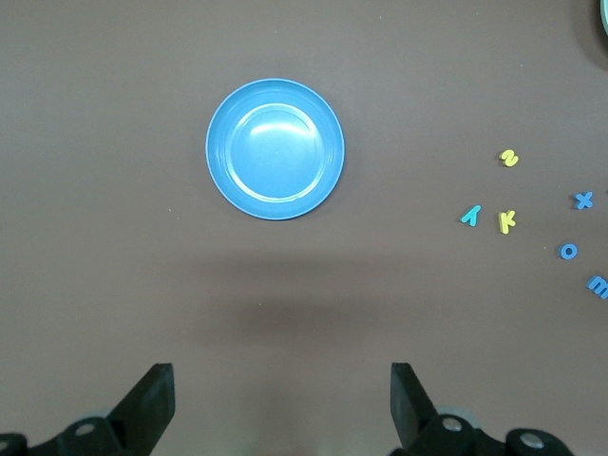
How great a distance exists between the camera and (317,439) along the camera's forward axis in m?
0.623

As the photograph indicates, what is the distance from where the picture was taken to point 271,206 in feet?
1.792

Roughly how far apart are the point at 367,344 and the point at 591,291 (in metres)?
0.366

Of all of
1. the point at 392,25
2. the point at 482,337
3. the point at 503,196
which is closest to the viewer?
the point at 392,25

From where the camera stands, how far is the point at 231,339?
23.36 inches

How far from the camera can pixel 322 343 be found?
59.4 centimetres

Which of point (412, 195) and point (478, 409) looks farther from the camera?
point (478, 409)

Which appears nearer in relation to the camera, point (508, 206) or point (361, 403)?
point (508, 206)

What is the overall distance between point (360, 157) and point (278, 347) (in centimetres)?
32.6

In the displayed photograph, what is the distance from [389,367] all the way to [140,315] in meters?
0.413

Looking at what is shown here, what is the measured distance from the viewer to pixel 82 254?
1.872 feet

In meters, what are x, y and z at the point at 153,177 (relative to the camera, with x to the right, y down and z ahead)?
(-0.231, -0.083, 0.552)

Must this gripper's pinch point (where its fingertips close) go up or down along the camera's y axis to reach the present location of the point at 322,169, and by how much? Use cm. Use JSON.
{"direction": "up", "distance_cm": 15.4}

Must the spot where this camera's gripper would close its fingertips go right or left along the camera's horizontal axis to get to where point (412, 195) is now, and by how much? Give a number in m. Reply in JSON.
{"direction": "right", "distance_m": 0.170}

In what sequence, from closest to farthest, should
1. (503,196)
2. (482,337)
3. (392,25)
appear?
(392,25) → (503,196) → (482,337)

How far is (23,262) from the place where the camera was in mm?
573

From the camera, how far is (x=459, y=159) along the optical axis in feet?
1.798

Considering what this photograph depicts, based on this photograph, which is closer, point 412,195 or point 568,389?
point 412,195

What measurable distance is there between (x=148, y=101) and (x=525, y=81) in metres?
0.550

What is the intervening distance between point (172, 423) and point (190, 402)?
0.168 ft

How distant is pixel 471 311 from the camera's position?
58.6cm

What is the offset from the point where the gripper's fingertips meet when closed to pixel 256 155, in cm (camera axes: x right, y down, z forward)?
(-6.4, -17.5, 37.5)

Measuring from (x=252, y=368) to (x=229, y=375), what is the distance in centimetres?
4.0

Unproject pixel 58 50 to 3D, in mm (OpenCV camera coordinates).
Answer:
(-356, -260, 523)

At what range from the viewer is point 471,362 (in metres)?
0.600

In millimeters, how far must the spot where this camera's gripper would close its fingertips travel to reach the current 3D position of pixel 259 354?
459

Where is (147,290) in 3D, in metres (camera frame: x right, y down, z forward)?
(-0.252, 0.092, 0.580)
